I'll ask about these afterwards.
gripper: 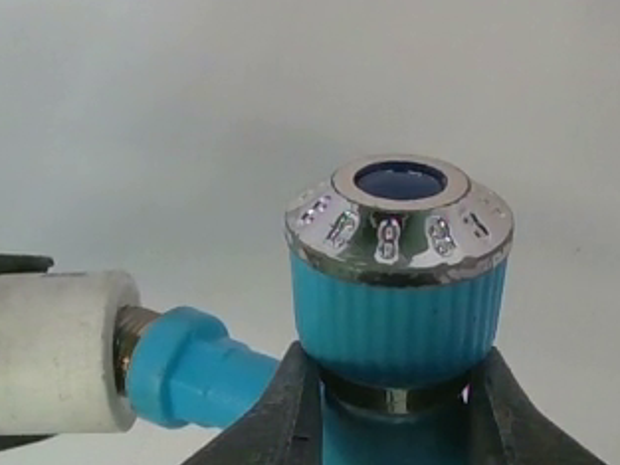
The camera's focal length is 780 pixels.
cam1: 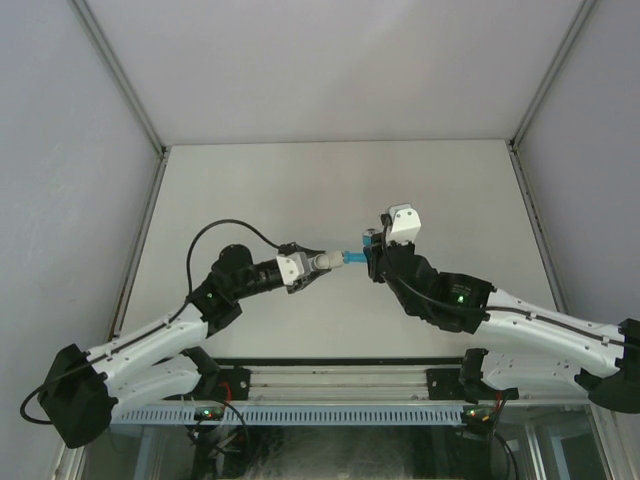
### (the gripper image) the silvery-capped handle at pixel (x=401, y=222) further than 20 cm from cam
Nope

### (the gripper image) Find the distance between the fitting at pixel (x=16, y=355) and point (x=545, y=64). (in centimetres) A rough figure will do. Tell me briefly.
It's about 36 cm.

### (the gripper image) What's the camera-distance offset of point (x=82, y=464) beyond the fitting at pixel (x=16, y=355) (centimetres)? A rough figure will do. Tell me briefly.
Roughly 24 cm.

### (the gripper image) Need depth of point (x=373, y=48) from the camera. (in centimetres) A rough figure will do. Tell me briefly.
Looks like 47 cm.

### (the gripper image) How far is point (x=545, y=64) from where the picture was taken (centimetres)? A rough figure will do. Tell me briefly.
Approximately 44 cm.

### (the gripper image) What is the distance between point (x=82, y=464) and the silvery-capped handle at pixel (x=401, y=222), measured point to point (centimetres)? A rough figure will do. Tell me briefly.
Just about 34 cm.

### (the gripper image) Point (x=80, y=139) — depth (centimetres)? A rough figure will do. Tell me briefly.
Maybe 49 cm.

